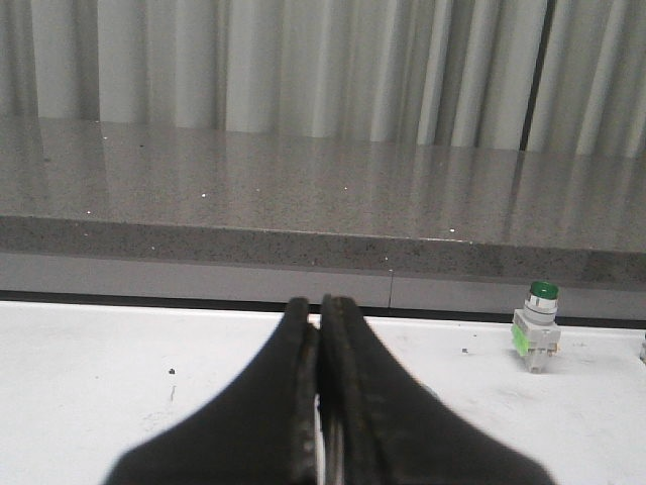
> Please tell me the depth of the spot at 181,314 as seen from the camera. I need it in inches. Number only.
20.6
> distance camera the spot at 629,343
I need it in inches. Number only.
20.9
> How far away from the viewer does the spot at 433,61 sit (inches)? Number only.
42.0
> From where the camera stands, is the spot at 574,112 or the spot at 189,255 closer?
spot at 189,255
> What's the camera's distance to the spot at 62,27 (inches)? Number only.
40.4
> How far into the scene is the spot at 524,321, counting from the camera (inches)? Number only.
18.1
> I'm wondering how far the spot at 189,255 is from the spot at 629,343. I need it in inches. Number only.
18.7
